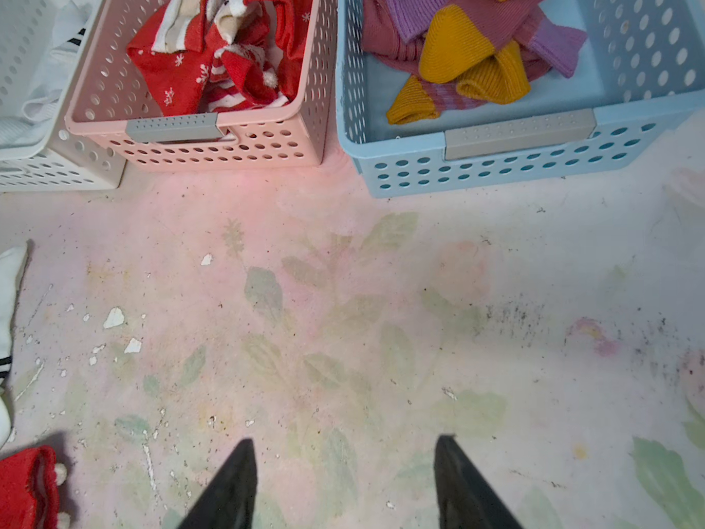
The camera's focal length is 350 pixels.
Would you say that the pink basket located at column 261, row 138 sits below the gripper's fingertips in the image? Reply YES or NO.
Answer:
NO.
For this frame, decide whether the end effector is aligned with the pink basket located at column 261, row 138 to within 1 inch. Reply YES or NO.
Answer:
NO.
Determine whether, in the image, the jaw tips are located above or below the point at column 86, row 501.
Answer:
Above.
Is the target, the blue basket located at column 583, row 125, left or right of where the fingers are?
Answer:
right
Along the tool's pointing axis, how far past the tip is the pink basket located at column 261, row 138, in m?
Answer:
0.231
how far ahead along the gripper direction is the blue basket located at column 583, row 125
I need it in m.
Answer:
0.143
